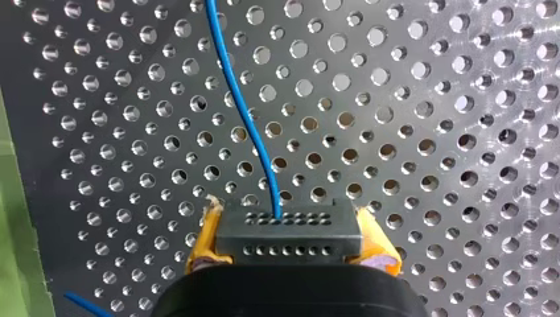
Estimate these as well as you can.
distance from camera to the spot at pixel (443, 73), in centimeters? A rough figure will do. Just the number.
20
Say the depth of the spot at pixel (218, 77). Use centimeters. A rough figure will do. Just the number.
22
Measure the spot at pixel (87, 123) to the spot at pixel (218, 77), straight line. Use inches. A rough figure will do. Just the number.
3
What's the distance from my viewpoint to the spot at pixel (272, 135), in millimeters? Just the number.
224
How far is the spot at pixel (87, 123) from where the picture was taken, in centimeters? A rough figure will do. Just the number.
23
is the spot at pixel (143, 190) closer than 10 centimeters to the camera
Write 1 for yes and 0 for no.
0
